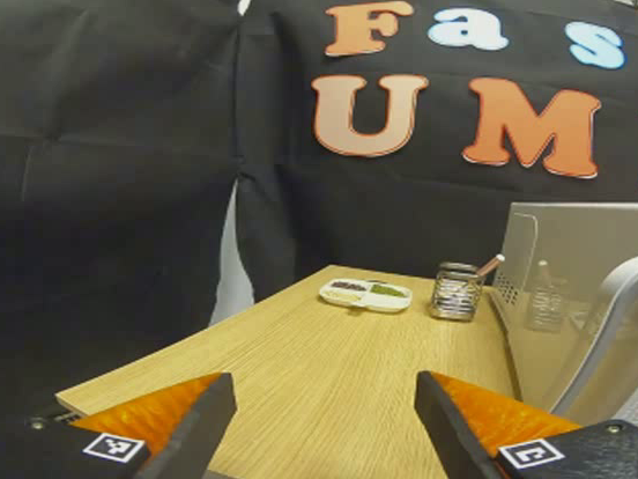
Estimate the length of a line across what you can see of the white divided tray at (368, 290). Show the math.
Physical size ≈ 17.2 cm
Edge pixels: (320, 288), (410, 301)
Apparent size = sqrt((410 - 320)^2 + (301 - 288)^2) = 91 px
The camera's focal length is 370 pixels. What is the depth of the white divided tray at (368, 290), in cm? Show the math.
Depth = focal length * physical size / apparent size = 370 * 17.2 / 91 = 69.9 cm
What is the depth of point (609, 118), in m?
0.710
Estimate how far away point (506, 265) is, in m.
0.621
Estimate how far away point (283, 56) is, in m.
1.105
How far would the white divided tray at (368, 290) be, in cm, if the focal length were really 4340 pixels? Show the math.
Depth = focal length * physical size / apparent size = 4340 * 17.2 / 91 = 820.3 cm
